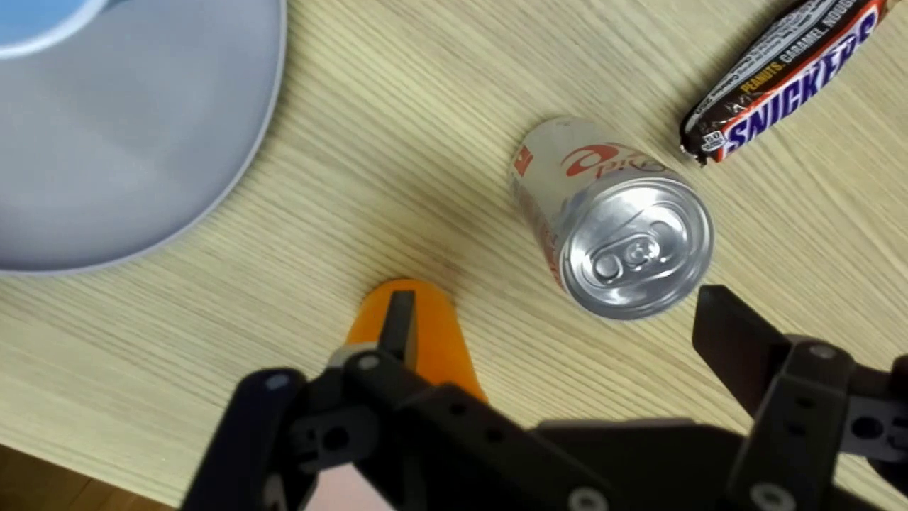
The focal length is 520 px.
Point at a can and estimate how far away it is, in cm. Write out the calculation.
Location: (616, 213)
Edges: (564, 290), (645, 155)
Apparent size = sqrt((645 - 564)**2 + (290 - 155)**2) = 157 px
True size ~ 5.4 cm
Distance = focal length * true size / apparent size = 520 * 5.4 / 157 = 17.9 cm
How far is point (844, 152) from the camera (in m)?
0.278
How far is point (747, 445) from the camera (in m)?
0.081
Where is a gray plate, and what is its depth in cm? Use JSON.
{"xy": [137, 107], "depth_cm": 24.5}
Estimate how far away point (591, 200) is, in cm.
16.9
